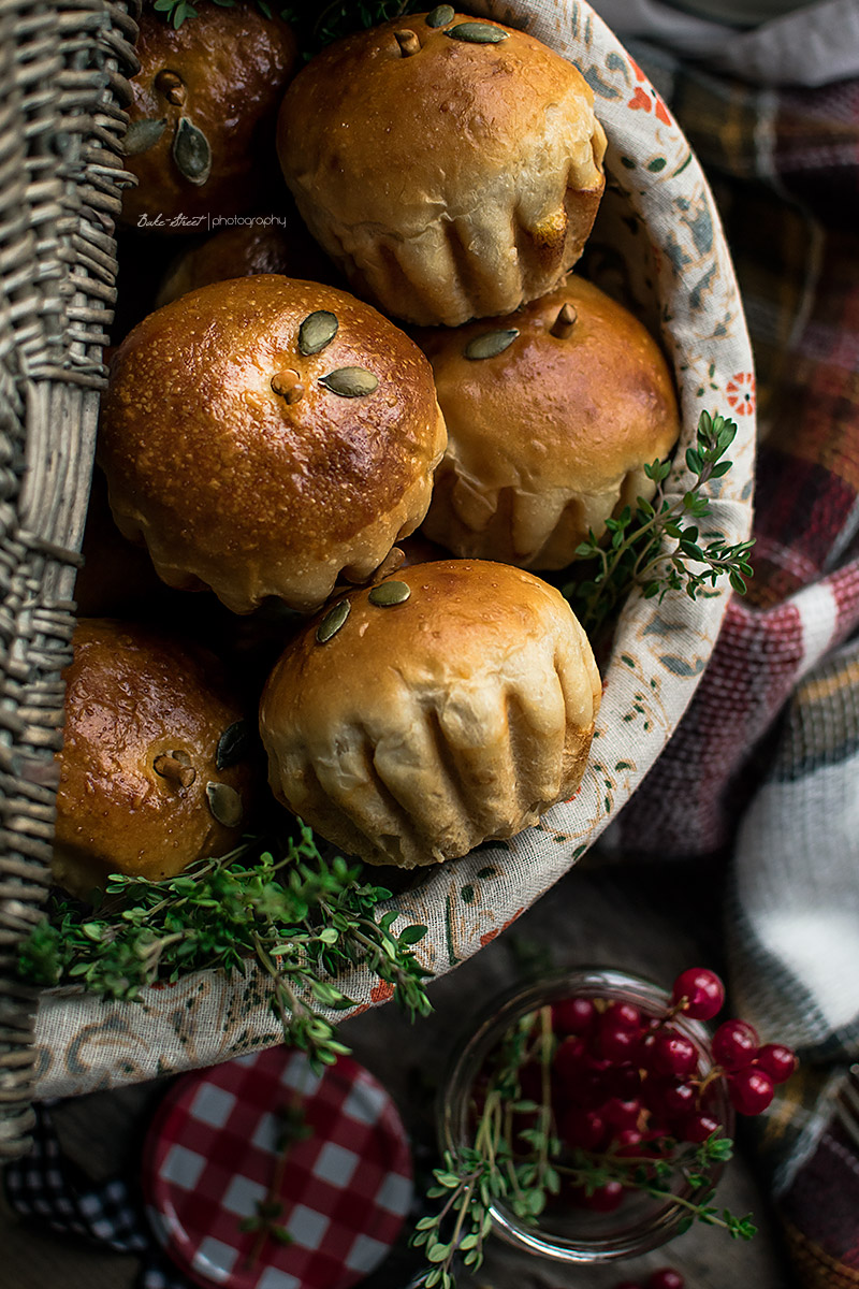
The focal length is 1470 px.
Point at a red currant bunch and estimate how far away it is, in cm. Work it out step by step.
Position in the image: (651, 1075)
Endpoints: (527, 1094), (782, 1044)
Size in pixels = √((782 - 527)² + (1094 - 1044)²) = 260 px
Actual size ≈ 7.0 cm
Depth = focal length · actual size / size in pixels = 1470 · 7.0 / 260 = 39.6 cm
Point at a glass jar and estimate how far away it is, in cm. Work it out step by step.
Position in the image: (570, 1219)
Endpoints: (544, 978), (614, 1258)
Size in pixels = √((614 - 544)² + (1258 - 978)²) = 289 px
Actual size ≈ 8.1 cm
Depth = focal length · actual size / size in pixels = 1470 · 8.1 / 289 = 41.2 cm
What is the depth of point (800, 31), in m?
0.46
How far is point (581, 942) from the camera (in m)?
0.47
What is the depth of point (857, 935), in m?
0.44
